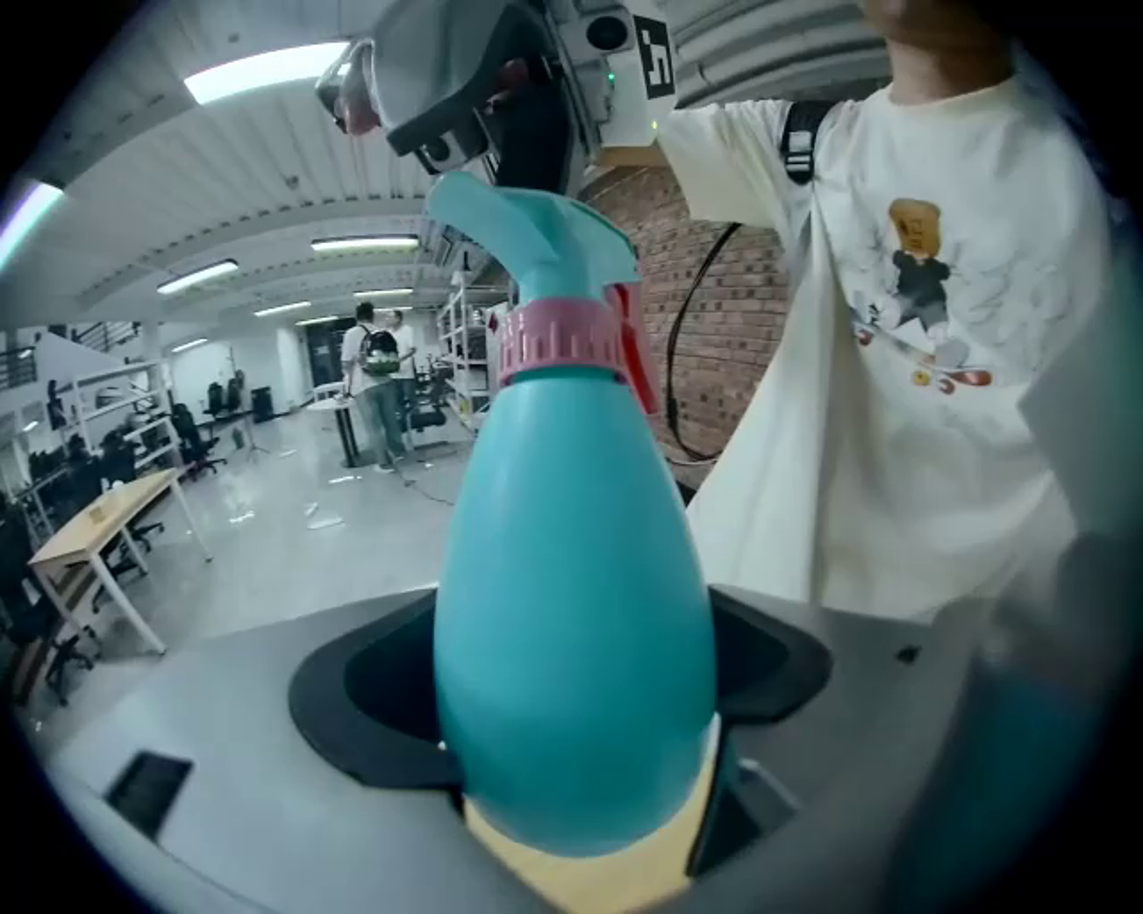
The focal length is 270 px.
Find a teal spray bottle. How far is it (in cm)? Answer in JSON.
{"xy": [574, 639], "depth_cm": 5.4}
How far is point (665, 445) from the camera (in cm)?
167.7
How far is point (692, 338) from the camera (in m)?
1.36
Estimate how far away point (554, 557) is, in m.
0.06
